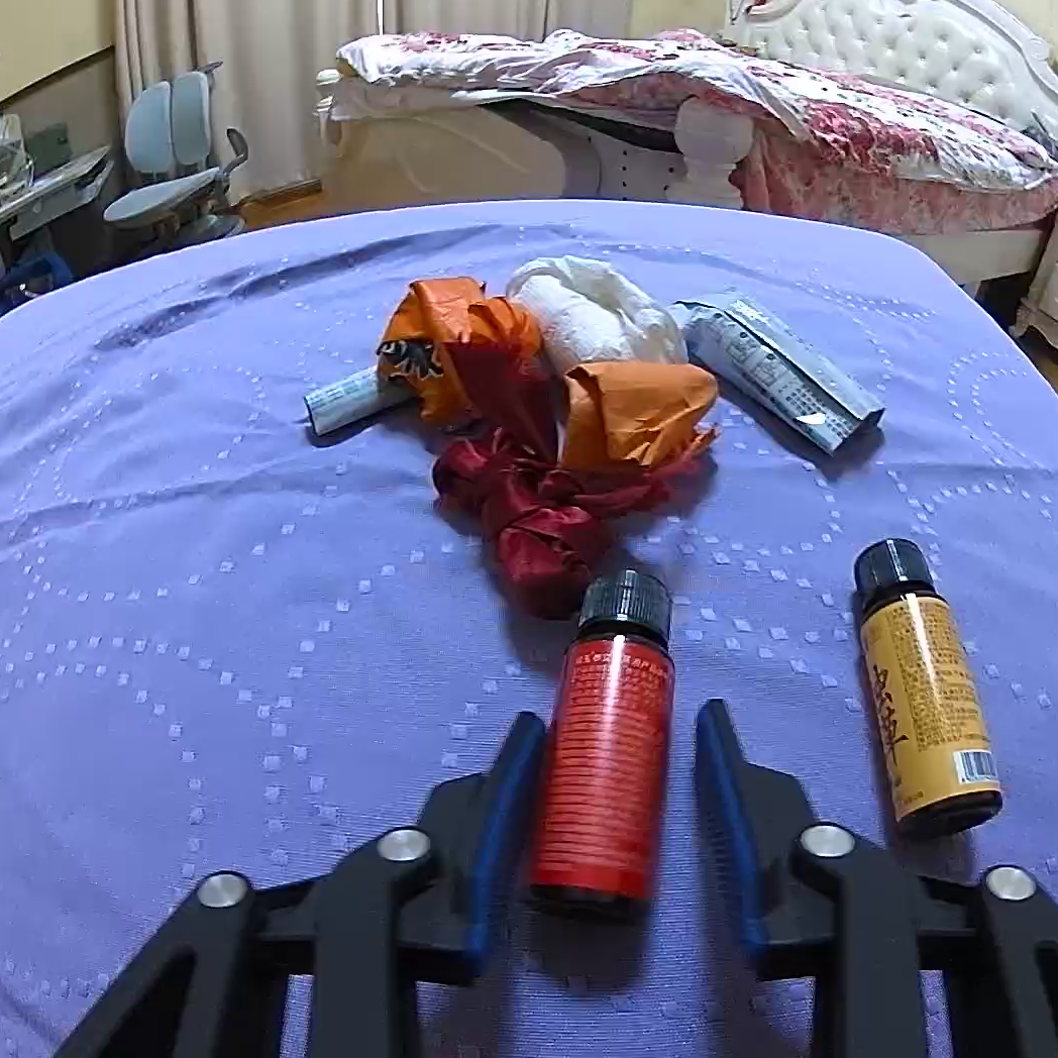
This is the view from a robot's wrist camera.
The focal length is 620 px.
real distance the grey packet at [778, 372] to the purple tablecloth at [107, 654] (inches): 8.8
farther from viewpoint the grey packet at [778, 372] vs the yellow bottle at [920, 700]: grey packet
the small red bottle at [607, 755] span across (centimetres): 2.2
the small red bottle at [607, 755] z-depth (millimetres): 104
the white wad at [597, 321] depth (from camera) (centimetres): 18.4
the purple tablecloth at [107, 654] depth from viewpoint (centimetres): 12.7
